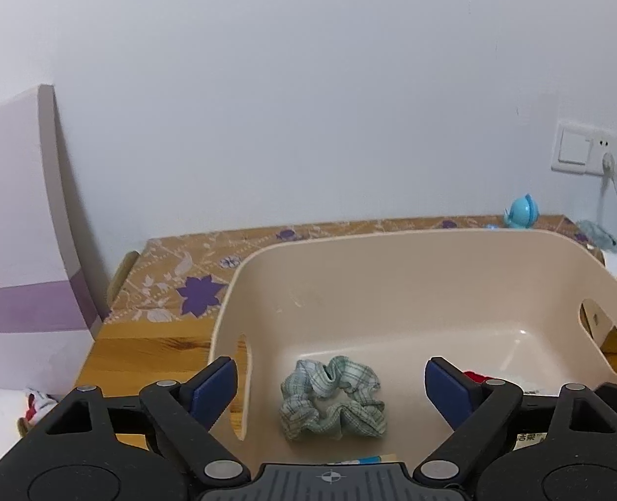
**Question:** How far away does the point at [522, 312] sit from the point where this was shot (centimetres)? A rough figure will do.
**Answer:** 32

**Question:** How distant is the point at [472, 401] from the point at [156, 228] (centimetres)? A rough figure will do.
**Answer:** 55

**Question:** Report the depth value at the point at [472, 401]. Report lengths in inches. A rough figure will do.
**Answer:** 4

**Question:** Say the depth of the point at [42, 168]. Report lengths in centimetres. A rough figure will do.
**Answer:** 41

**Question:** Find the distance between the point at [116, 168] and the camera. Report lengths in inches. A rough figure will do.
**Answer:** 20

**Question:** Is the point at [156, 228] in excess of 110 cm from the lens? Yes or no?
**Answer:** No

